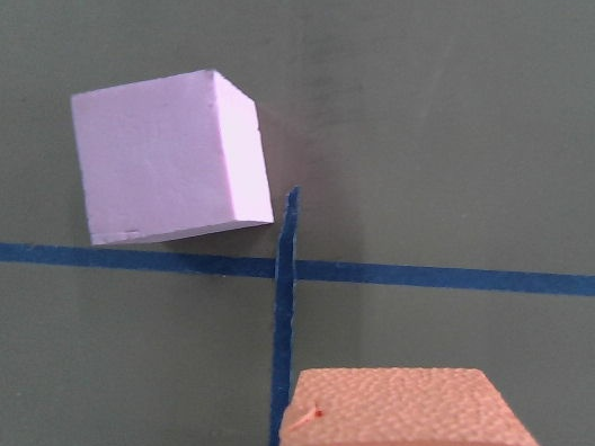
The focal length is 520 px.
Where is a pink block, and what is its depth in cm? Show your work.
Pixel: (171, 151)
Edge pixels: (82, 171), (260, 143)
Span in pixels = √((260 - 82)² + (171 - 143)²) = 180 px
Real span ≈ 7.7 cm
Distance = focal length · real span / span in pixels = 520 · 7.7 / 180 = 22.2 cm
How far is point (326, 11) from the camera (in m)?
0.26
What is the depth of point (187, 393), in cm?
25.5
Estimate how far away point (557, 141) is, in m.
0.25
